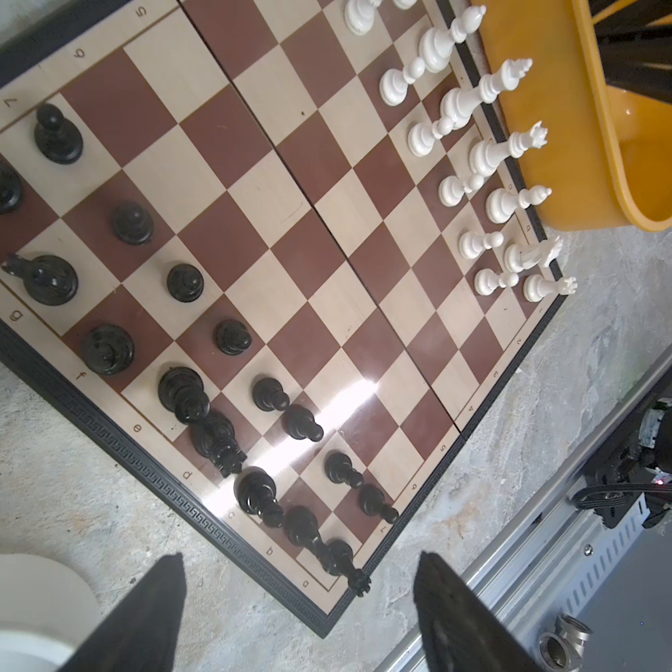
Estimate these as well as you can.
1. If the only one of the small white plastic chessmen at pixel (489, 152) and the small black plastic chessmen at pixel (48, 276) left unmoved is the one nearest the lens, is the small black plastic chessmen at pixel (48, 276) left unmoved?
Options: no | yes
yes
2. Which side edge, left or right, could the board at pixel (224, 106) reach with the shorter sideways trip?
Options: left | right
left
3. Turn the picture a full 360 degrees. Is the small white plastic chessmen at pixel (489, 152) now to the left or right of the small black plastic chessmen at pixel (48, 276)?
Options: left | right
right
4. When shrinking the frame from the right edge only, which survives the crop longest, the white pawn at pixel (395, 80) or the small black plastic chessmen at pixel (48, 276)?
Options: the white pawn | the small black plastic chessmen
the small black plastic chessmen
5. If the gripper swept sideways toward the small white plastic chessmen at pixel (489, 152), which of its sides, left or right, would the gripper reach first, as seen from the camera?
Options: left | right
left
6. Suppose the board at pixel (224, 106) gets nudged to the right in the picture; would it end up more centred?
Options: yes | no
yes
